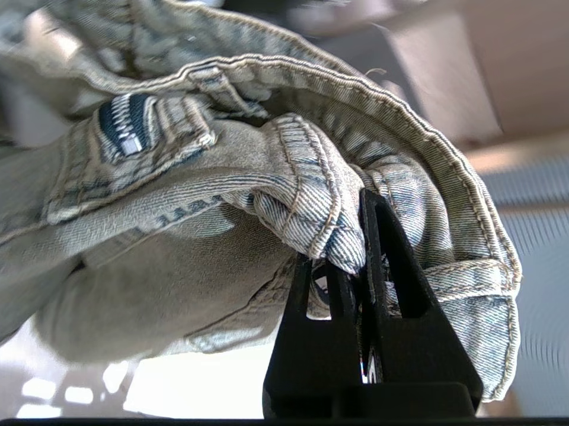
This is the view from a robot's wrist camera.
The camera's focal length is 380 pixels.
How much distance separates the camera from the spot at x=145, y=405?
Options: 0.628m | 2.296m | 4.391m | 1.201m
0.628m
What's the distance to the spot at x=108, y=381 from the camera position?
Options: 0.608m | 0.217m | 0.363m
0.608m
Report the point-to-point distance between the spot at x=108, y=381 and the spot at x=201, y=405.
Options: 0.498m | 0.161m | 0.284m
0.161m
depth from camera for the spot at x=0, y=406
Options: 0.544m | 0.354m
0.544m
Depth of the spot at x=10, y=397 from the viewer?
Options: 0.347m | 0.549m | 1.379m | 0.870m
0.549m
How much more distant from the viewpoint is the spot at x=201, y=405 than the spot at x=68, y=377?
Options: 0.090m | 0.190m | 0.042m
0.090m
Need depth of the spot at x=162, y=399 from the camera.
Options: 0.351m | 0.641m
0.641m
